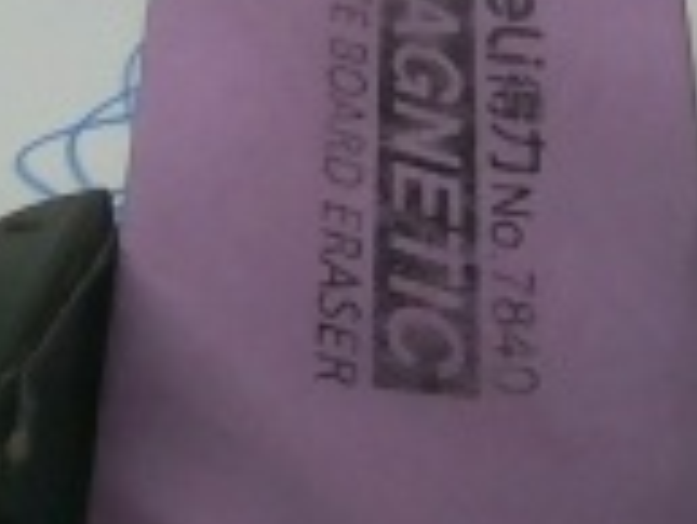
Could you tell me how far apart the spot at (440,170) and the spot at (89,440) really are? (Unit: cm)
Around 3 cm.
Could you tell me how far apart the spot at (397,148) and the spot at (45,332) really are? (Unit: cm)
Around 3 cm.
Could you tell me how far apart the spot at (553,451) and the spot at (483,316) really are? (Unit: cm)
Around 1 cm.
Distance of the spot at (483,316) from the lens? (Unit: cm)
Around 8 cm.
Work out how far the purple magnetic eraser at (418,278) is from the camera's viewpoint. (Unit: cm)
Around 8 cm.
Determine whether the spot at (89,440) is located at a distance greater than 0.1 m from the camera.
No.
